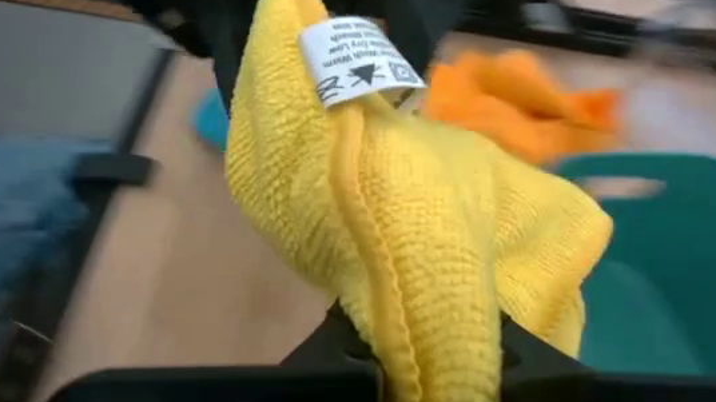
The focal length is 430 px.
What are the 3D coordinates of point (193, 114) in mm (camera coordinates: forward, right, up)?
(386, -146, 77)

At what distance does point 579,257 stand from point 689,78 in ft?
1.905

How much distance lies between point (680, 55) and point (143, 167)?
0.655 m

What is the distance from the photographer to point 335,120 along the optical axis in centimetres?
9.0

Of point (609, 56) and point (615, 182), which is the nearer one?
point (615, 182)

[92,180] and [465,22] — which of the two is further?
[465,22]

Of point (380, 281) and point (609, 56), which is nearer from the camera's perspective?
point (380, 281)

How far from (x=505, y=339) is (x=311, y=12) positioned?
8.5cm

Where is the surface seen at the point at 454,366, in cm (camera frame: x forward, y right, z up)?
(6.2, 1.4, -2.4)

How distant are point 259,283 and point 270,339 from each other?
0.041 metres

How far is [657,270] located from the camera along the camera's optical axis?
0.330m

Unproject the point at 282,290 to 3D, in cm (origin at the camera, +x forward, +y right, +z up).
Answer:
(30.6, -5.3, -6.3)

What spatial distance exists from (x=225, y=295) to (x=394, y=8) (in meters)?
0.226

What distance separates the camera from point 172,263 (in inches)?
12.06

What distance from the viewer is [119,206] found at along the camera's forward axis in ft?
1.067

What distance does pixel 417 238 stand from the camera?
76 millimetres

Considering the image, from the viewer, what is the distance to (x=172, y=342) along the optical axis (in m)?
0.276

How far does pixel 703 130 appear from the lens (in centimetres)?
48.6

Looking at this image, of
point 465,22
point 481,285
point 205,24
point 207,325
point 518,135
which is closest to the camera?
point 481,285

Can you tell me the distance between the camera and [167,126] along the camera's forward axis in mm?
375

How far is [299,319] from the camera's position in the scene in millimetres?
296

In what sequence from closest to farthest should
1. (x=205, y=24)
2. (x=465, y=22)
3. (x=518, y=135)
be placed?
(x=205, y=24)
(x=518, y=135)
(x=465, y=22)

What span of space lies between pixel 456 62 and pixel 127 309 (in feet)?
1.252
